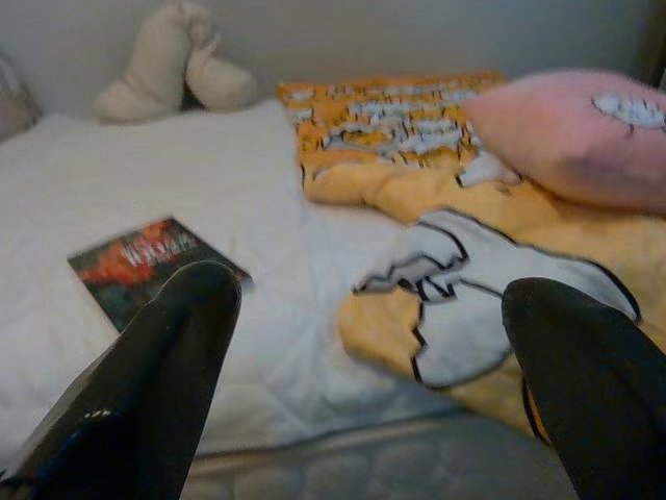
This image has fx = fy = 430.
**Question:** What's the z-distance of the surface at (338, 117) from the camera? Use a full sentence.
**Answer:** The surface at (338, 117) lies at roughly 108.3 centimetres from the camera.

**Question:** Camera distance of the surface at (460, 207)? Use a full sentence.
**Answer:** The z-distance from the camera to the surface at (460, 207) is 50.8 centimetres.

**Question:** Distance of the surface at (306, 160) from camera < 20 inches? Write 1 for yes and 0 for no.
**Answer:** 0

